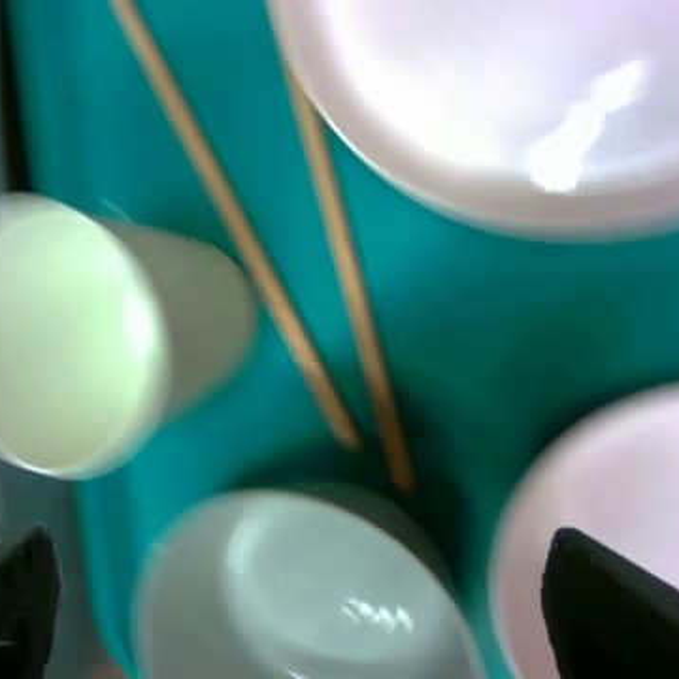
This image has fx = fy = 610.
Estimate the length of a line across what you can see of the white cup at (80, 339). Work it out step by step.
Physical size ≈ 7.5 cm
Edges: (43, 473), (113, 222)
Apparent size = √((113 - 43)² + (473 - 222)²) = 261 px
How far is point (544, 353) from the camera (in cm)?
20.5
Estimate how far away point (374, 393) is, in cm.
22.5
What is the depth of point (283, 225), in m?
0.23
